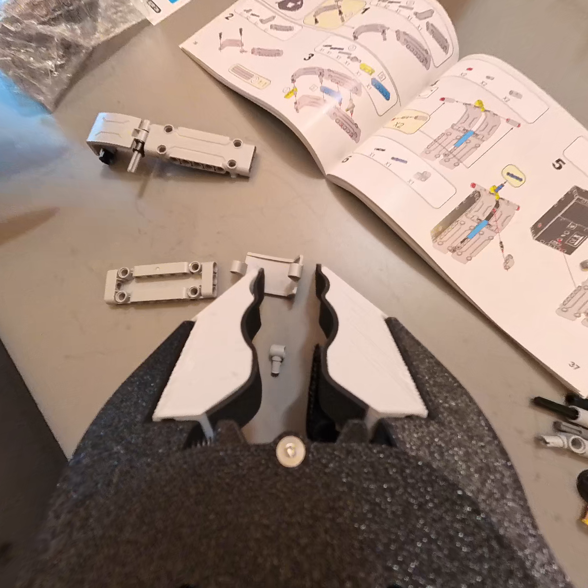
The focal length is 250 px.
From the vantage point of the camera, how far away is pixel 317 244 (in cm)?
15.9

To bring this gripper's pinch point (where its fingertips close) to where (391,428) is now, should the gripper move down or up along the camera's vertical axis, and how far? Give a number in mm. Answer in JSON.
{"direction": "down", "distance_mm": 48}

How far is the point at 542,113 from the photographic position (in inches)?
5.91

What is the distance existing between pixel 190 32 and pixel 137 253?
201 mm

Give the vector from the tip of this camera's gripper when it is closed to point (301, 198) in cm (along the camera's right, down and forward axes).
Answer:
(0.6, -5.0, 1.6)

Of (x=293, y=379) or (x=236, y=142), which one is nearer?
(x=293, y=379)

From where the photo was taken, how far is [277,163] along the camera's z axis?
17.6 cm

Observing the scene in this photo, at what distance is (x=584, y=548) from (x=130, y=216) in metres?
0.31

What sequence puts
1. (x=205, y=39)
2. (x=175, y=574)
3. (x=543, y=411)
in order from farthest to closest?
1. (x=205, y=39)
2. (x=543, y=411)
3. (x=175, y=574)

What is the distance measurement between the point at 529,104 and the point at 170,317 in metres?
0.26

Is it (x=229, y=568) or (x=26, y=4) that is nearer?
(x=229, y=568)

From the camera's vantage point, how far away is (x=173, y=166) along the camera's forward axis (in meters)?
0.18

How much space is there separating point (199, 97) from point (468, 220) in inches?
8.49

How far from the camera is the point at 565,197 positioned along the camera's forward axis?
0.14m

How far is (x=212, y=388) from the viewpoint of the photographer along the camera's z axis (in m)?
0.07

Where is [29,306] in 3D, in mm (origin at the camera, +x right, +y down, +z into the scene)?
(-183, 9, 171)

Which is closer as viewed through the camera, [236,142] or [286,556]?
[286,556]

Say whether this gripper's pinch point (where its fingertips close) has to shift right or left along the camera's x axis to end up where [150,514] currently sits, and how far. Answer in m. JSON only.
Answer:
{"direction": "left", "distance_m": 0.024}

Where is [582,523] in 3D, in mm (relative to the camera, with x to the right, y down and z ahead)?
(134, 107, 115)

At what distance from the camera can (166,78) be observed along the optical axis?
0.20m

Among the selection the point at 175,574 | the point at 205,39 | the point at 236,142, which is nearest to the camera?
the point at 175,574

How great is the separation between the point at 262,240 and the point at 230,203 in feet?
0.12

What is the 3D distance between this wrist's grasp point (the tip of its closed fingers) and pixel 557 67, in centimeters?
22.7

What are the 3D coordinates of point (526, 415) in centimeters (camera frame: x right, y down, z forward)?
(11.9, 6.2, 12.7)

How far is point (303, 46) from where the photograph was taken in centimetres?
17.6

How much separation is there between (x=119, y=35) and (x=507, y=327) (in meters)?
0.38

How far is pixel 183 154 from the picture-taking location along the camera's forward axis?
0.552 feet
